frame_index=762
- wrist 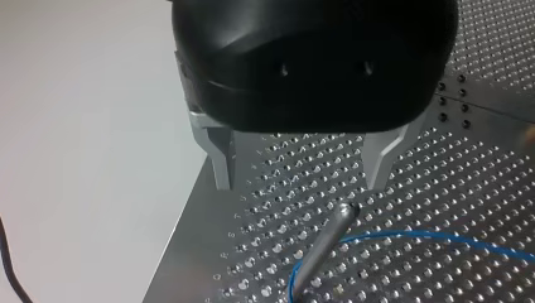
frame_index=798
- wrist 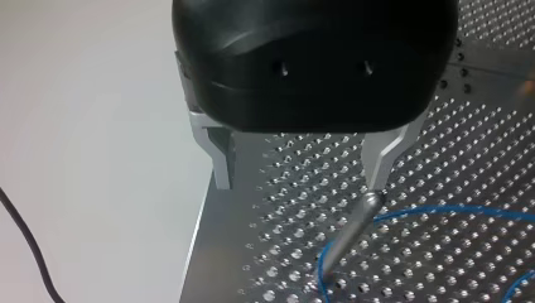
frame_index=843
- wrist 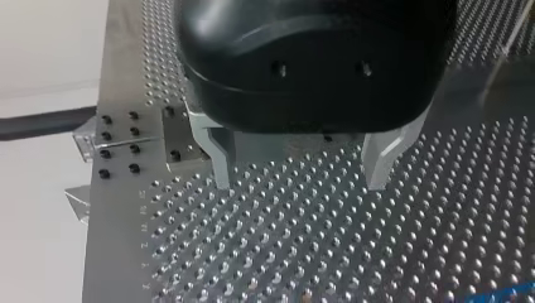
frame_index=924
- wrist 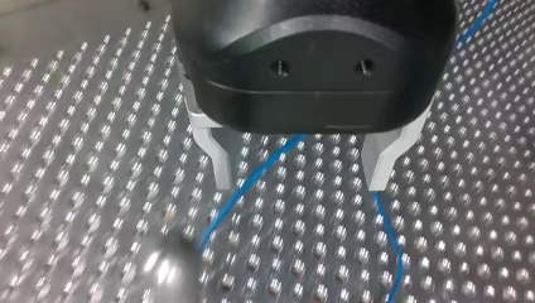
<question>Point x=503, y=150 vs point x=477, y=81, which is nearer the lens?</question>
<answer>Point x=503, y=150 is in front.</answer>
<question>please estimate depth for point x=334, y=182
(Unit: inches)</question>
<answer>Approximately 11.0 in.</answer>
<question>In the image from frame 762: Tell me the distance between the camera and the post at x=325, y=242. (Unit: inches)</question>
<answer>That's 8.6 in.</answer>
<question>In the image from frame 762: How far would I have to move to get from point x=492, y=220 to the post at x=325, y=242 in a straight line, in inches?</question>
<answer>Just about 10.8 in.</answer>
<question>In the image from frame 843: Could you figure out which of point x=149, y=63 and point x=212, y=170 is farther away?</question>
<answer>Point x=149, y=63 is further.</answer>
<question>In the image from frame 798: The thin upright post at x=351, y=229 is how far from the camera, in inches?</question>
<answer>Maybe 9.0 in.</answer>
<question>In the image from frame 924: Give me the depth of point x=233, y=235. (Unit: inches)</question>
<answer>9.6 in from the camera.</answer>
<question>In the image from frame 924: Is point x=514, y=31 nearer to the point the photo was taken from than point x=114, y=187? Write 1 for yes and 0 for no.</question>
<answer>0</answer>
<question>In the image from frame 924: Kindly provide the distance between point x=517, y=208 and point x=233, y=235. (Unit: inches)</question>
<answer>It comes to 8.6 in.</answer>
